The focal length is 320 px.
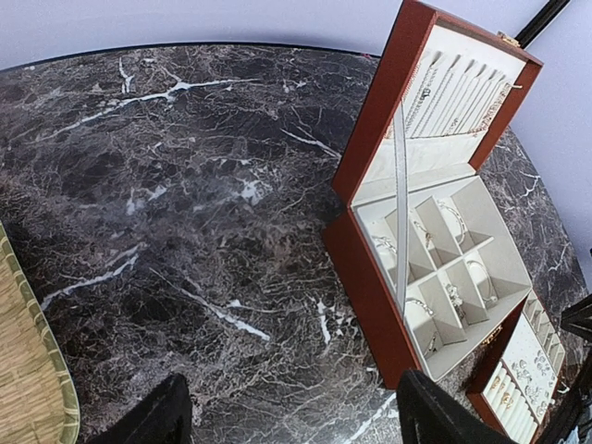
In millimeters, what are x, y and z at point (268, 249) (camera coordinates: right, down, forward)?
(-18, 24, 292)

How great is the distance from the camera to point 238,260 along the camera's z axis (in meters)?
0.28

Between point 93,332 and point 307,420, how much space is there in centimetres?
19.1

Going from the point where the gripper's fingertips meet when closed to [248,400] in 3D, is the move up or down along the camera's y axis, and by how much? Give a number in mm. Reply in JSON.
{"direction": "down", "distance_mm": 89}

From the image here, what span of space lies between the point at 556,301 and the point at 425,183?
1.348 ft

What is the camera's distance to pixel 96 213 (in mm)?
250

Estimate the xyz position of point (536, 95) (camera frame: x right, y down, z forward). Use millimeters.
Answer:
(647, -331, 603)

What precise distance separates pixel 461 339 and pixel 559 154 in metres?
0.66

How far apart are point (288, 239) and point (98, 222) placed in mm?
177

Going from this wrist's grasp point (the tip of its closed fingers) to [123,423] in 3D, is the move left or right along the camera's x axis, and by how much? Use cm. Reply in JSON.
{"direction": "left", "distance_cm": 4.3}

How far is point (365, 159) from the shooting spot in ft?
0.76

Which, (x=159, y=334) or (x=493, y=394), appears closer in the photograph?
(x=159, y=334)

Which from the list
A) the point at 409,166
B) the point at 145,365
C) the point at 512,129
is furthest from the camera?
the point at 512,129

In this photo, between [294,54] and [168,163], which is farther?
[294,54]

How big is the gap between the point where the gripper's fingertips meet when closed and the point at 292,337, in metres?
0.18

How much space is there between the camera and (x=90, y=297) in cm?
22.0

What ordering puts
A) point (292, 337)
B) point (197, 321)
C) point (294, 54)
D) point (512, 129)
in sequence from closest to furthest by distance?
point (197, 321) → point (292, 337) → point (294, 54) → point (512, 129)

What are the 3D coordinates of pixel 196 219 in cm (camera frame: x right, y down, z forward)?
(-8.3, -0.3, 28.0)

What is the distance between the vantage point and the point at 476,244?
1.143 feet

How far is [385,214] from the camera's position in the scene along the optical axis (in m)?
0.34

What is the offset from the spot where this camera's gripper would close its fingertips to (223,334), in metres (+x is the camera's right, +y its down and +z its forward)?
(-0.056, 0.037, 0.154)

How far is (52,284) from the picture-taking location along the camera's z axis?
211mm

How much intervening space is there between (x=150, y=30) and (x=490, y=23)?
0.71m

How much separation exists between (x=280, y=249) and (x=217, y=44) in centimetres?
30.8

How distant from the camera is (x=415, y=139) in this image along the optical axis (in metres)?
0.27

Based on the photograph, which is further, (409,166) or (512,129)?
(512,129)

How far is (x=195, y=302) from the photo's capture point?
25.0 cm
